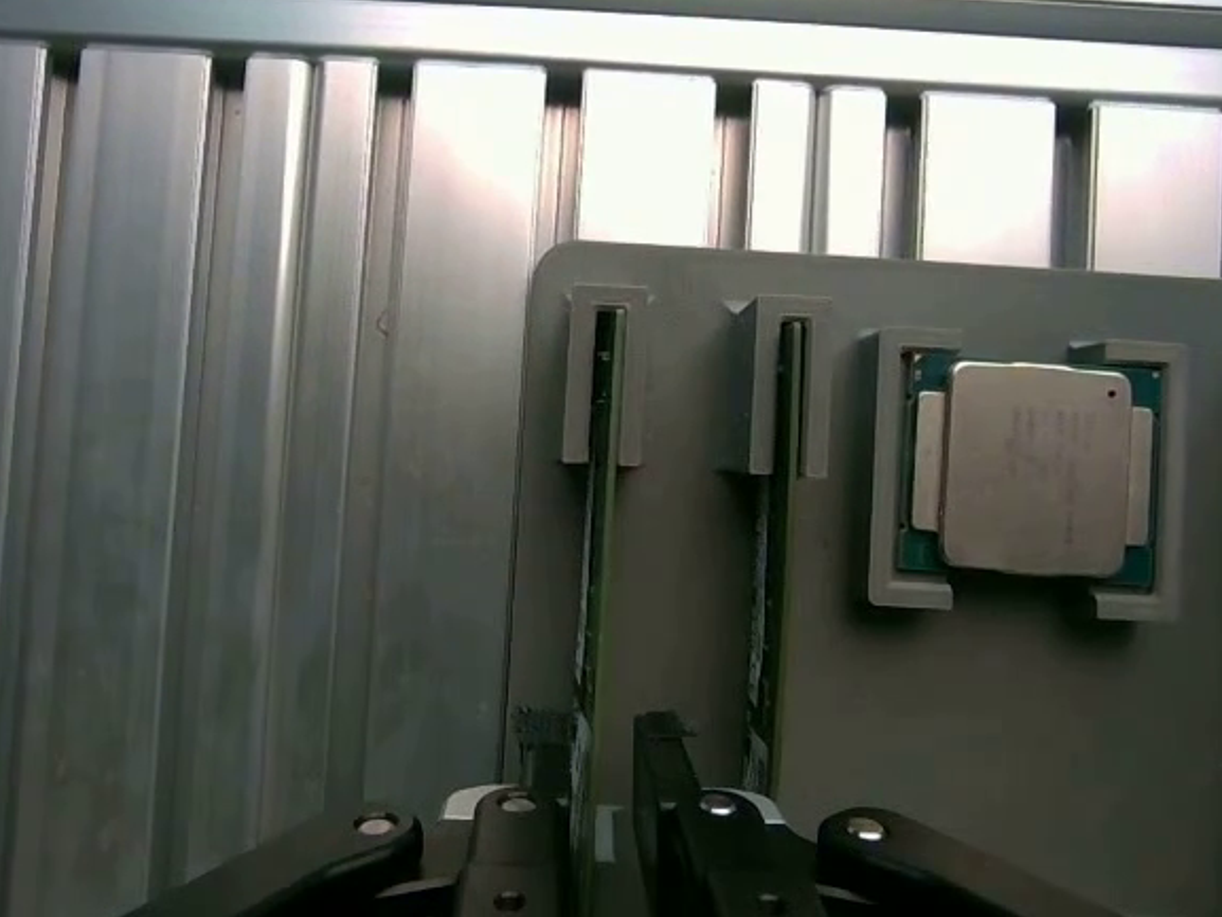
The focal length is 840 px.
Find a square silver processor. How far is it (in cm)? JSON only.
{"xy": [1038, 433], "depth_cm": 16.9}
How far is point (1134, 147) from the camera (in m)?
0.194
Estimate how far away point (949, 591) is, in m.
0.170
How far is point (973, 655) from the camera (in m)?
0.180
